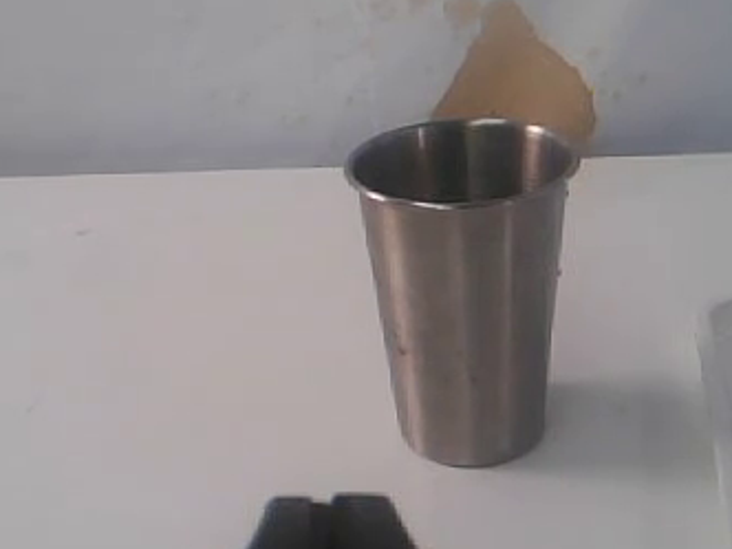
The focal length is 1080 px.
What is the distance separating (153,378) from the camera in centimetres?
52.3

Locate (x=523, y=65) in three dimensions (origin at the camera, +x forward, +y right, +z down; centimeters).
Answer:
(74.1, 10.6, -14.2)

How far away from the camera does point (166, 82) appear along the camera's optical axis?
2.520 ft

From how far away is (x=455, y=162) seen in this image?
18.11 inches

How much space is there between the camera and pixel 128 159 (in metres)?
0.800

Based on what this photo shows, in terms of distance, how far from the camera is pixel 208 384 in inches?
20.22

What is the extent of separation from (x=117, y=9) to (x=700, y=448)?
1.629 feet

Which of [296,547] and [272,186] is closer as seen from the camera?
[296,547]

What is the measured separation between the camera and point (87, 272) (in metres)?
0.632

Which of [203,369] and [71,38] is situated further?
[71,38]

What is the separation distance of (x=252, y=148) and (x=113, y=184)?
104 mm

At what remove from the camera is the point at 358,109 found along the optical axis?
76.6 cm

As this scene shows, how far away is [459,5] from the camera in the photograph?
2.381 ft

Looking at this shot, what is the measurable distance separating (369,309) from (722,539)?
0.742ft

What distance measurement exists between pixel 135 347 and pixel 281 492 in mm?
148

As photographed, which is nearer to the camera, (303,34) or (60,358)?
(60,358)

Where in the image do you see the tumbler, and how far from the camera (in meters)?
(464, 294), 0.395 meters

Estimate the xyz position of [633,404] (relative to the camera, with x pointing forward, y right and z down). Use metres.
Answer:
(0.478, 0.115, 0.056)
